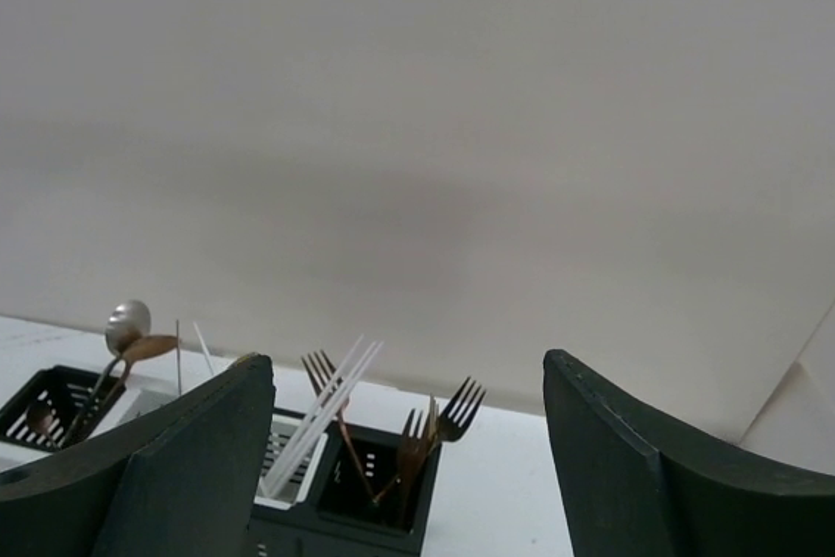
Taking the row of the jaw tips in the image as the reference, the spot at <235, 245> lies above it.
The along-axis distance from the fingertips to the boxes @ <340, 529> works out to 0.060 m.
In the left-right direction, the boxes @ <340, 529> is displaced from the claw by 0.060 m to the left.
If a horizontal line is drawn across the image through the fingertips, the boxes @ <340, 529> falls below it.
